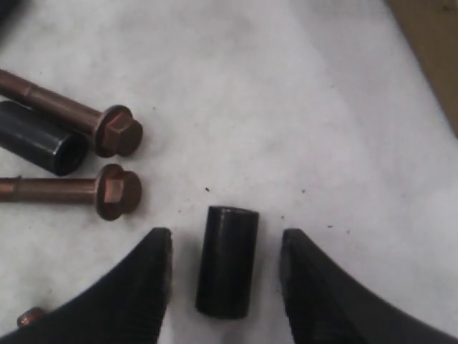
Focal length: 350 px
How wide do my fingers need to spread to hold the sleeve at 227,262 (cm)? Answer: 1.8cm
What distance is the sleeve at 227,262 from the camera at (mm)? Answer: 120mm
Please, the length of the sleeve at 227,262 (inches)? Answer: 1.5in
